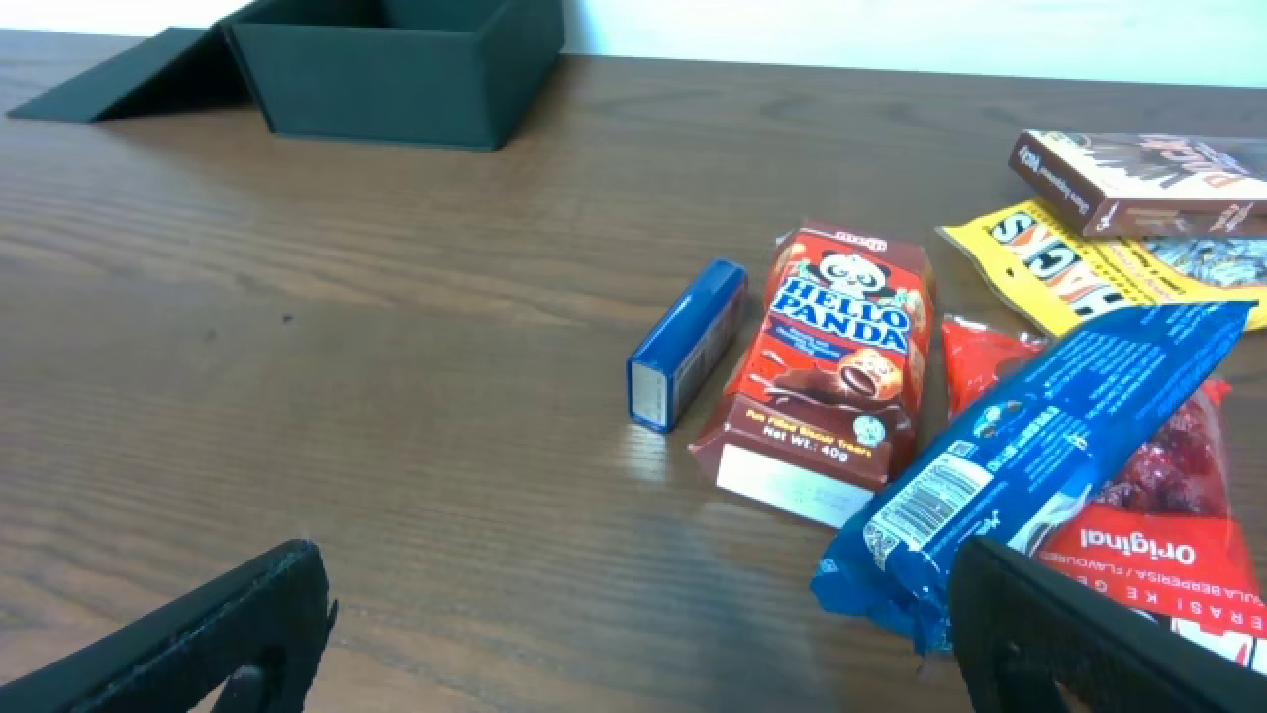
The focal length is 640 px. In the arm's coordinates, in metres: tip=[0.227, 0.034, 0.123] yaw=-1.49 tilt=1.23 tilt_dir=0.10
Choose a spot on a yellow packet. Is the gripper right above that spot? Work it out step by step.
Yellow packet: at (1066, 276)
Going straight down, the gripper lands: below the image
Error right in the image ≈ 0.212 m
Error up in the image ≈ 0.213 m
Image right, in the arm's axes = (cos(yaw), sin(yaw)) = (cos(-1.49), sin(-1.49)) = (0.081, -0.997)
Image up, in the arm's axes = (-sin(yaw), cos(yaw)) = (0.997, 0.081)
Move = error right × image right + error up × image up = 0.212 × (0.081, -0.997) + 0.213 × (0.997, 0.081) = (0.230, -0.194) m
New position = tip + move = (0.227, 0.034) + (0.230, -0.194) = (0.457, -0.160) m
Distance to move = √(0.230² + (-0.194)²) = 0.301 m
Lined up (within 0.02 m)? 0.301 ≥ 0.02, so no
